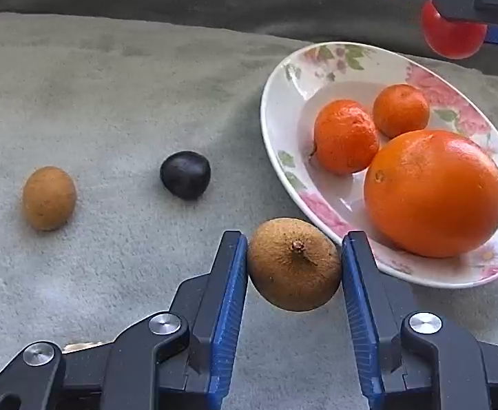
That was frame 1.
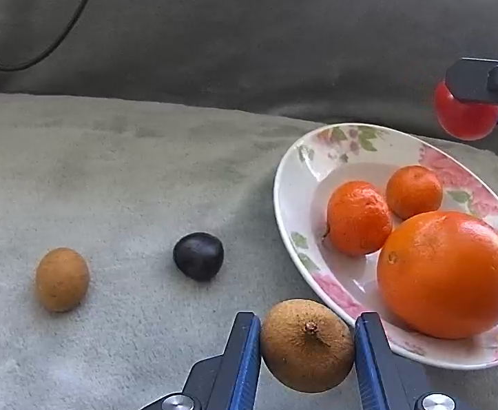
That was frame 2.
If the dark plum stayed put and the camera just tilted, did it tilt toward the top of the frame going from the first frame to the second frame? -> Yes.
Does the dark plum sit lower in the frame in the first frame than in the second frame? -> No.
